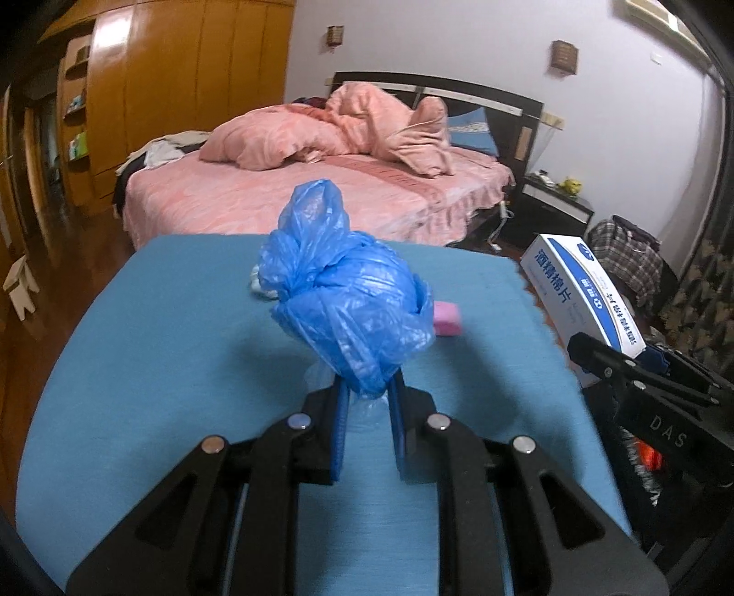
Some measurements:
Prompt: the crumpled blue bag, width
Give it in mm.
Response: Around 55 mm

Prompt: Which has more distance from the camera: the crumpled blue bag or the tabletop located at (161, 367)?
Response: The tabletop

